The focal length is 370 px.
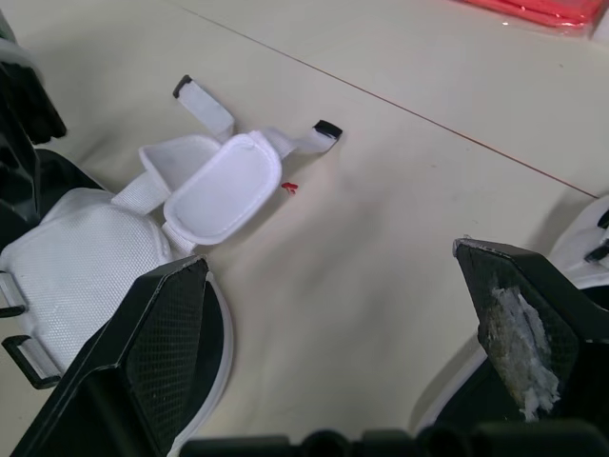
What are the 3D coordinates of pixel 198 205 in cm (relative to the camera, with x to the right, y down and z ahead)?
(-6.1, -1.5, 20.9)

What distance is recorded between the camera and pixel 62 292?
190 mm

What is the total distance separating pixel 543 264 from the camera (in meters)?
0.072

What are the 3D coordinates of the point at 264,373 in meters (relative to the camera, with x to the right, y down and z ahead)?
(-0.025, 0.082, 0.214)

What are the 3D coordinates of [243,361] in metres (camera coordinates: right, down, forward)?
(-0.038, 0.077, 0.219)

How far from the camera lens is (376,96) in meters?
0.316

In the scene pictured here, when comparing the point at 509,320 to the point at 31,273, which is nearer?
the point at 509,320

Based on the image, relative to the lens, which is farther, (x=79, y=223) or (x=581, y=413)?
(x=79, y=223)

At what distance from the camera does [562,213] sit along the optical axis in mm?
248

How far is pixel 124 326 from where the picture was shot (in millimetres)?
65

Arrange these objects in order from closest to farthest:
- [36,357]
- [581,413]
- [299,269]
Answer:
1. [581,413]
2. [36,357]
3. [299,269]

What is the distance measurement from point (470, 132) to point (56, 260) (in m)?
0.287

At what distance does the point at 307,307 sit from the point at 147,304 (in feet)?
0.561

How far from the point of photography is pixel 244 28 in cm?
38.1

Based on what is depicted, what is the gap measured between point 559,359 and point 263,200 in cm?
16.9

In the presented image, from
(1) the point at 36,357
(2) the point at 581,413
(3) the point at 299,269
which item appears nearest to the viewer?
(2) the point at 581,413

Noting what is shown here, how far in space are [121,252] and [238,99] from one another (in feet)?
0.602

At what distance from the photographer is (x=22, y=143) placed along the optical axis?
0.185 m

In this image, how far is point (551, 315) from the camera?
6.3cm

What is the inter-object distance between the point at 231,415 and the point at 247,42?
0.338 meters

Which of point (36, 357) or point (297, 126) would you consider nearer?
point (36, 357)

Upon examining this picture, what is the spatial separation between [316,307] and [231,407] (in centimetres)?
7.5

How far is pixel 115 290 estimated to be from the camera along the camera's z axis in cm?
19.0
